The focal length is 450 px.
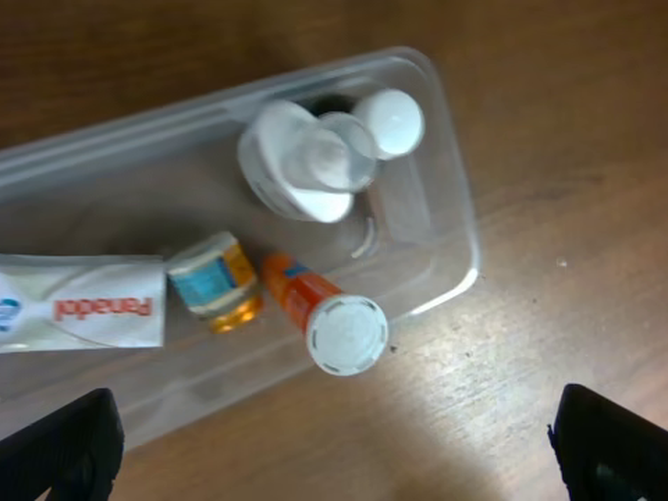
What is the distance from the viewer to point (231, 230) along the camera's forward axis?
0.303 meters

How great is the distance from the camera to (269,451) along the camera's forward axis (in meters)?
0.332

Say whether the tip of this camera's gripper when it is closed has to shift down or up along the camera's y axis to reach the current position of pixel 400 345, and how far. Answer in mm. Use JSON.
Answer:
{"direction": "down", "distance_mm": 41}

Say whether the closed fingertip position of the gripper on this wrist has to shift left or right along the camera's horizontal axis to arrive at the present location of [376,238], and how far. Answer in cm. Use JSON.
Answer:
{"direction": "right", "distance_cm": 3.1}

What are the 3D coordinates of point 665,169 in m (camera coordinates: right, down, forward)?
(0.322, -0.079, 0.428)

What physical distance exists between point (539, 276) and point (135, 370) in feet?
1.082

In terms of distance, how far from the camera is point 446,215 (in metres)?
0.355

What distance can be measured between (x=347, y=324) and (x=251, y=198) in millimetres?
150

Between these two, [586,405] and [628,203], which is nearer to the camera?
[586,405]

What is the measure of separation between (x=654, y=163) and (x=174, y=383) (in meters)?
0.464

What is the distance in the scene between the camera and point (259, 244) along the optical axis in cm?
31.0

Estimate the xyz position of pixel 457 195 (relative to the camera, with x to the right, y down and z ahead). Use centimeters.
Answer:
(9.8, -4.4, 35.6)

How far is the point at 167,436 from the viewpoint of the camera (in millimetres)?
307

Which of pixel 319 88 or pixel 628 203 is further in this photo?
pixel 628 203

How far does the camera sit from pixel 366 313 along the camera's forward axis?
0.187 metres

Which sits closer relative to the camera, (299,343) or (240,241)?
(240,241)

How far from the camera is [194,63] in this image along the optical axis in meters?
0.283

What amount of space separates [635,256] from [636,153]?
9.8 cm

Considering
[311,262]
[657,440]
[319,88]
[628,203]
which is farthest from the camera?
[628,203]

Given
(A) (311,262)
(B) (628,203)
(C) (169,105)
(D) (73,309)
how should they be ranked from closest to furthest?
(D) (73,309), (C) (169,105), (A) (311,262), (B) (628,203)

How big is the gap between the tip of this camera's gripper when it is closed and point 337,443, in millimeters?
279

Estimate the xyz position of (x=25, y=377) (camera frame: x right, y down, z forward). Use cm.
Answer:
(-18.7, 7.7, 27.4)

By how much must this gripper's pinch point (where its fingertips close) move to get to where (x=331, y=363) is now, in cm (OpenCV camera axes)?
(-0.2, 1.2, 8.9)

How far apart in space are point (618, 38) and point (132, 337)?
457mm

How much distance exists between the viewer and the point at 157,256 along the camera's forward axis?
271 millimetres

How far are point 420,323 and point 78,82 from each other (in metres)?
0.285

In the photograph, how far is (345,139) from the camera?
0.176 metres
